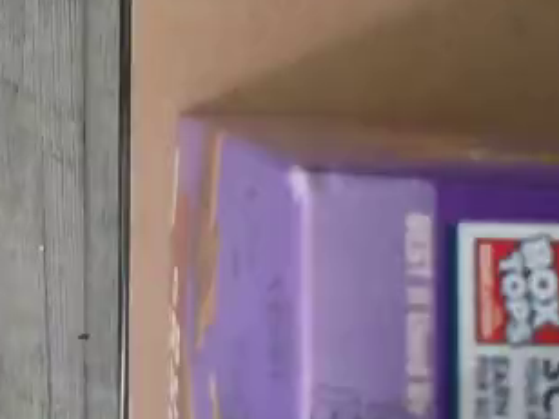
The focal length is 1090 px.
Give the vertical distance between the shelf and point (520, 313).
It's 20.2 centimeters up.
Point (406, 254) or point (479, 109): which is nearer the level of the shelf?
Point (479, 109) is lower.
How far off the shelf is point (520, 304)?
Its height is 20.2 centimeters.
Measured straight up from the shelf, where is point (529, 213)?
It's 20.1 centimeters up.
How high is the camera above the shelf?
It's 30.4 centimeters up.
